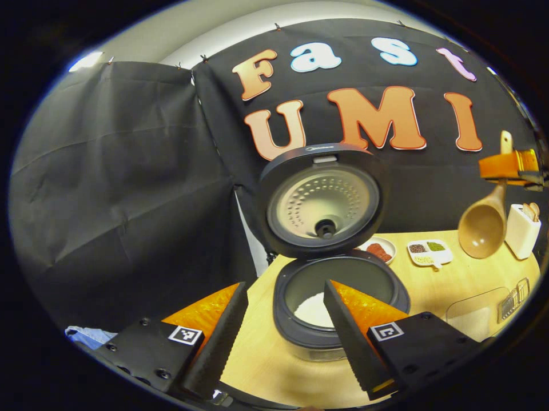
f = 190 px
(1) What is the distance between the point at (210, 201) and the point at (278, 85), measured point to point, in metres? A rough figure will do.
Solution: about 0.73 metres
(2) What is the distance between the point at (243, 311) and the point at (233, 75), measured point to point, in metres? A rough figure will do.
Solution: about 1.15 metres
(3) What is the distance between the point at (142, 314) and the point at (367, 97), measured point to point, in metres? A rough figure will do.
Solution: about 1.29 metres
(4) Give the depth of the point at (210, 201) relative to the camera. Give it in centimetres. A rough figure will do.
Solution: about 88 centimetres
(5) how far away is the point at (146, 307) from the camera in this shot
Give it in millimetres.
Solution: about 473 millimetres
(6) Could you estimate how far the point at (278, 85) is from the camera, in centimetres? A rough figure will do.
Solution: about 68 centimetres
